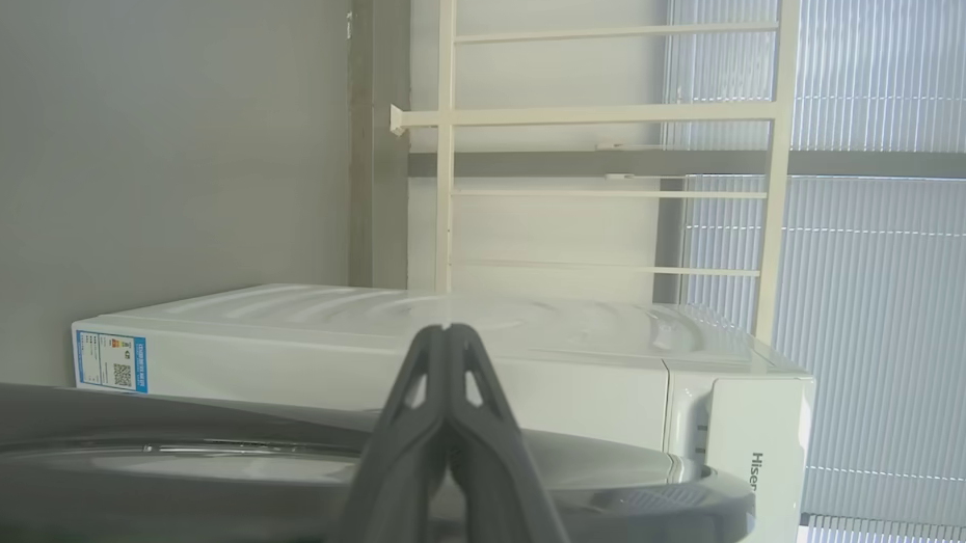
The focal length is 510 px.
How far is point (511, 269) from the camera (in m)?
1.231
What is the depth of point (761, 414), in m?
0.399
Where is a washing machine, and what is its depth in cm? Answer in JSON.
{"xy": [643, 376], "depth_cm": 42.6}
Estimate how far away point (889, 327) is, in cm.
109.8
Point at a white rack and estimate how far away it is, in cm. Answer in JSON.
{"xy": [773, 111], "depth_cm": 95.1}
